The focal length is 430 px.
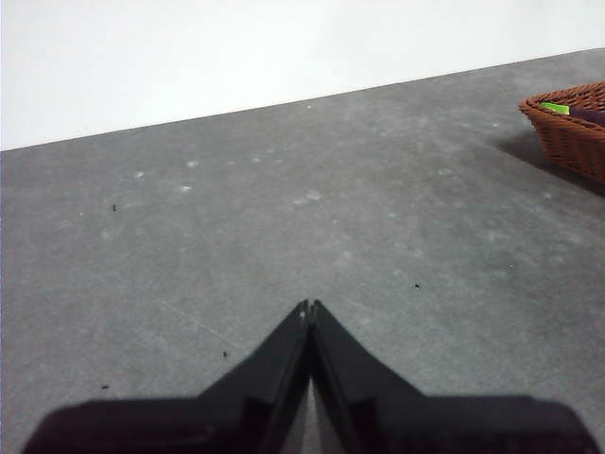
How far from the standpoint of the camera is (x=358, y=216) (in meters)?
0.41

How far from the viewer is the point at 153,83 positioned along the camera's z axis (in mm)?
678

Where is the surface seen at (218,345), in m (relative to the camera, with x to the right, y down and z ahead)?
(-0.060, 0.078, 0.284)

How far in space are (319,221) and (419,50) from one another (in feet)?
1.79

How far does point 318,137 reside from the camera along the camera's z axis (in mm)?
604

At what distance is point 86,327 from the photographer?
12.11 inches

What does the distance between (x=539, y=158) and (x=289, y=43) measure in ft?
1.43

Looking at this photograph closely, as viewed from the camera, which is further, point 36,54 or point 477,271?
point 36,54

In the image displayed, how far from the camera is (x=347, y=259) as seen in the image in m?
0.35

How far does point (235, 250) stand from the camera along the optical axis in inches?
14.89

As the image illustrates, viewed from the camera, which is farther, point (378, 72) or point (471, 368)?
point (378, 72)

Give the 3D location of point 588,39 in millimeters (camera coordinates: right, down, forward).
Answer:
(595, -403, 917)

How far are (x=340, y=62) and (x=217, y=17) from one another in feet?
0.74

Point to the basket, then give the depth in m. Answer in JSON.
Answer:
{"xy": [572, 128], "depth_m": 0.406}

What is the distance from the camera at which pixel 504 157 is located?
50.1cm

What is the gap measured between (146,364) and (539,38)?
3.131 feet

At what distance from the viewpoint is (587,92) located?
1.637ft

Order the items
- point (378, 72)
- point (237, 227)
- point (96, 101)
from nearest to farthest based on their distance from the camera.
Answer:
point (237, 227)
point (96, 101)
point (378, 72)
